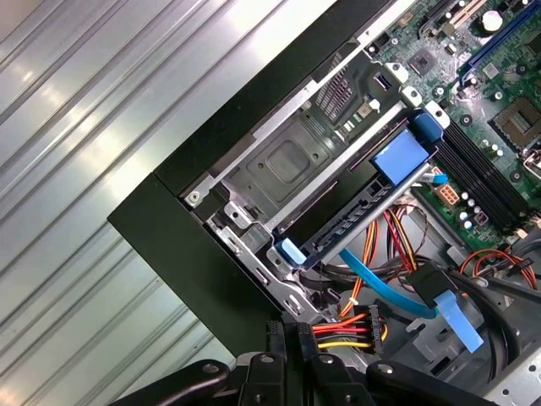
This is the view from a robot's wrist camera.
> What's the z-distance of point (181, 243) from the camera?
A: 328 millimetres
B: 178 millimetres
B
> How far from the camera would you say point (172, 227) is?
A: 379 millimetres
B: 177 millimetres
B
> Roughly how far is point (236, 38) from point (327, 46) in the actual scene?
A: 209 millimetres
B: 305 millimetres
A
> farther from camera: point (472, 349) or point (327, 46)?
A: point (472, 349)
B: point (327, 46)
B
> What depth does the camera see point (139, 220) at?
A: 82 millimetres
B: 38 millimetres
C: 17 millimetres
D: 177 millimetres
D
